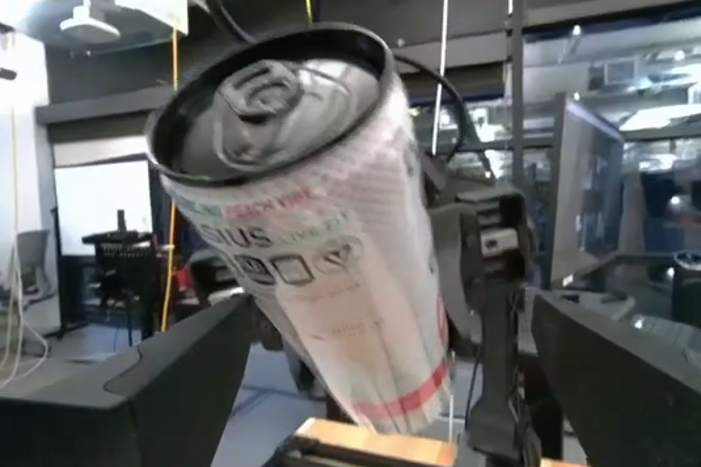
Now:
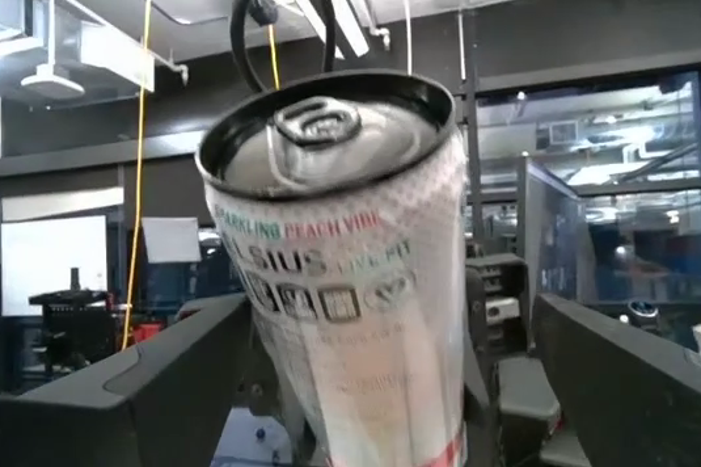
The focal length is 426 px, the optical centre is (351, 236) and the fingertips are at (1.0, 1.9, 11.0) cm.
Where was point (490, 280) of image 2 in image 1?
[486, 214]
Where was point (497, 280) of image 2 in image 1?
[494, 213]
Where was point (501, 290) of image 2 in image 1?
[499, 222]
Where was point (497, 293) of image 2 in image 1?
[494, 225]
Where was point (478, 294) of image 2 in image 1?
[472, 229]
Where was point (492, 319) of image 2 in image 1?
[489, 251]
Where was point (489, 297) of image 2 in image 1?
[485, 229]
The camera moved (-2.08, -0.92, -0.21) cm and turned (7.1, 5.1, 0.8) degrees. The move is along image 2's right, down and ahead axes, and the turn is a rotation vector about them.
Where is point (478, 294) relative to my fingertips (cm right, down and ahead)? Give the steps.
Same point in image 1: (472, 229)
Lens distortion: small
Without the rotation = (472, 229) rotated by (-7.1, -5.1, -0.8) degrees = (433, 280)
Disparity in x = 433 - 478 = -45 px
Pixels from centre = 433 - 351 = 82 px
Depth = (focal length × move right - pixels from centre × move ahead) / disparity = (426 × (-2.08) - 82 × (-0.21)) / (-45) = (-886.08 - (-17.22)) / (-45) = -868.86 / (-45) = 19.3 cm
Right of the camera = (x - centre x) × depth / focal length = (478 - 351) × 19.3 / 426 = 5.8 cm
Down from the camera = (y - centre y) × depth / focal length = (294 - 236) × 19.3 / 426 = 2.6 cm
Offset = (right, down, depth) - fingertips = (5.8, 2.6, 19.3) - (1.0, 1.9, 11.0) = (4.8, 0.7, 8.3) cm
If I closed now, would that point be between the fingertips? no
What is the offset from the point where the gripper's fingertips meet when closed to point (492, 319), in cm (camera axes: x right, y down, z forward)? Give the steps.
Same point in image 1: (489, 251)
Lens distortion: small
Without the rotation = (489, 251) rotated by (-7.1, -5.1, -0.8) degrees = (450, 302)
Disparity in x = 450 - 492 = -42 px
Pixels from centre = 450 - 351 = 99 px
Depth = (focal length × move right - pixels from centre × move ahead) / disparity = (426 × (-2.08) - 99 × (-0.21)) / (-42) = (-886.08 - (-20.79)) / (-42) = -865.29 / (-42) = 20.6 cm
Right of the camera = (x - centre x) × depth / focal length = (492 - 351) × 20.6 / 426 = 6.8 cm
Down from the camera = (y - centre y) × depth / focal length = (319 - 236) × 20.6 / 426 = 4.0 cm
Offset = (right, down, depth) - fingertips = (6.8, 4.0, 20.6) - (1.0, 1.9, 11.0) = (5.8, 2.1, 9.6) cm
If I closed now, would that point be between the fingertips? no
